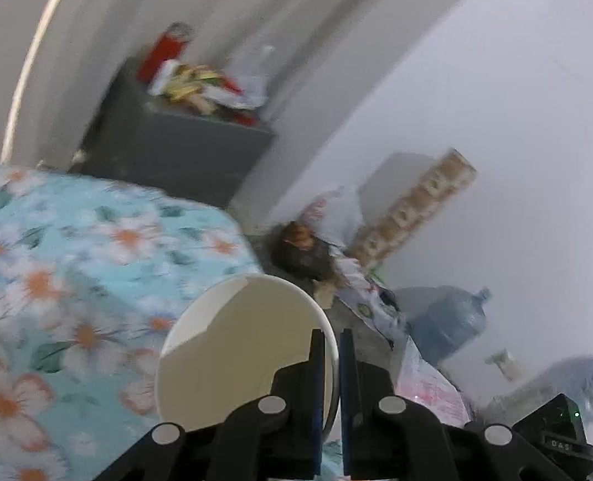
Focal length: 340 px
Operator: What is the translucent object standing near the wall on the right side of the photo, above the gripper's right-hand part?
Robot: A blue water jug
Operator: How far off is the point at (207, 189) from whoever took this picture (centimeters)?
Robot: Depth: 117.5 centimeters.
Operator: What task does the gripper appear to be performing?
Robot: Handling a cream-coloured round object
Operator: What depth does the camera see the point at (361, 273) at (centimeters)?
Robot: The camera is 152.1 centimeters from the point at (361, 273).
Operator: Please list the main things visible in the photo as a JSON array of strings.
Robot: ["black gripper", "cream-coloured round object", "floral tablecloth", "blue water jug", "plastic bags", "grey box-like stand with assorted items on top", "long brown and beige patterned object", "white wall"]
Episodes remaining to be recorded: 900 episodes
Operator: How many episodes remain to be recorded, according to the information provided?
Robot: 900 episodes
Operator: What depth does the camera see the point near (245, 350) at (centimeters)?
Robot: Around 12.9 centimeters.
